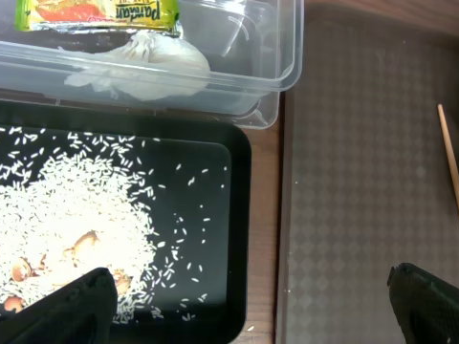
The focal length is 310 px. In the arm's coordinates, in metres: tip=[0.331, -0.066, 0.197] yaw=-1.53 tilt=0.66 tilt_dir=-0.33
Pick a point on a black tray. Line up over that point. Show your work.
Black tray: pixel (202, 144)
Where the gripper would land: (189, 240)
Error right in the image ~ 0.010 m
Error up in the image ~ 0.092 m
Image right, in the arm's axes = (cos(yaw), sin(yaw)) = (cos(-1.53), sin(-1.53)) = (0.041, -0.999)
Image up, in the arm's axes = (-sin(yaw), cos(yaw)) = (0.999, 0.041)
Move = error right * image right + error up * image up = 0.010 * (0.041, -0.999) + 0.092 * (0.999, 0.041) = (0.092, -0.006) m
New position = tip + move = (0.331, -0.066) + (0.092, -0.006) = (0.423, -0.072) m
Distance to move = sqrt(0.092**2 + (-0.006)**2) = 0.092 m
Lined up before moving (within 0.02 m)? 0.092 >= 0.02, so no
